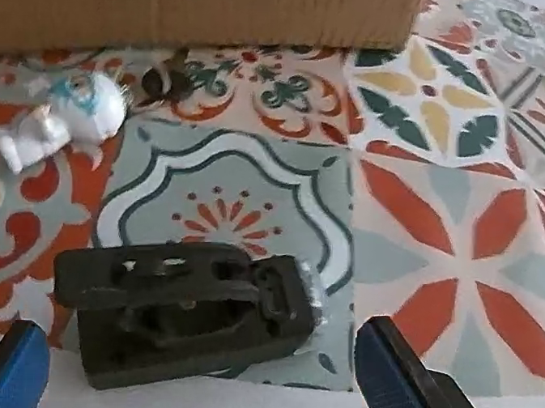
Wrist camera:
From where the picture was taken, the figurine near (86, 106) is about 17.6cm away.
The real-world length of the black clamp near (207, 332) comes to approximately 6.5cm.
The black clamp near (207, 332) is at a depth of 12.9cm.
